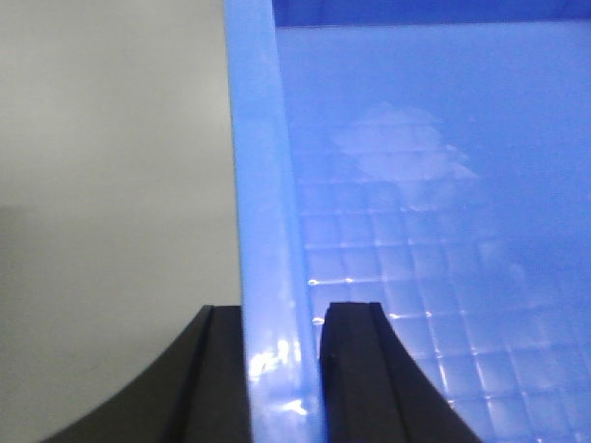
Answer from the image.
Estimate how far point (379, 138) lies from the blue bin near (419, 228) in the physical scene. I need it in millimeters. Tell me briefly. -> Taking depth into account, the blue bin near (419, 228) and point (379, 138) are 62 mm apart.
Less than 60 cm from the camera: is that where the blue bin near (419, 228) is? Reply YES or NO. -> YES
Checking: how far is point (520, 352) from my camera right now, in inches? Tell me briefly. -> Point (520, 352) sits 10.3 in from the camera.
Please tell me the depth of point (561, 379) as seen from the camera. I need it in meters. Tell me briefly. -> The z-distance from the camera to point (561, 379) is 0.274 m.
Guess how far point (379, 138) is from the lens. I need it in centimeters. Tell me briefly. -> Point (379, 138) lies at roughly 29.7 cm from the camera.
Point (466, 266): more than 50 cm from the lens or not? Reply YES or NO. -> NO
